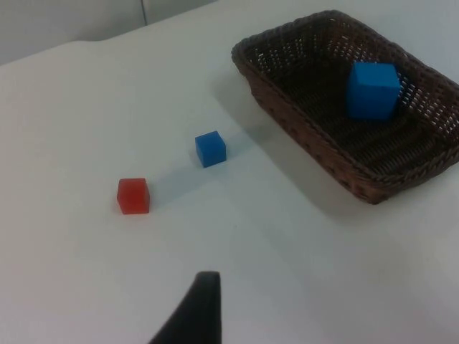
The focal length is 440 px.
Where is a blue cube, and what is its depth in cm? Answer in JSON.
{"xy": [374, 85], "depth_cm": 51.6}
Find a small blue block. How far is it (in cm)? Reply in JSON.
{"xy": [211, 147], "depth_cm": 51.1}
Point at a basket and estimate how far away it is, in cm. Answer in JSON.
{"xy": [295, 64], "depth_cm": 62.0}
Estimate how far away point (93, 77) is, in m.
0.648
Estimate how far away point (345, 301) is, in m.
0.414
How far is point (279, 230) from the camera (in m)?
0.467
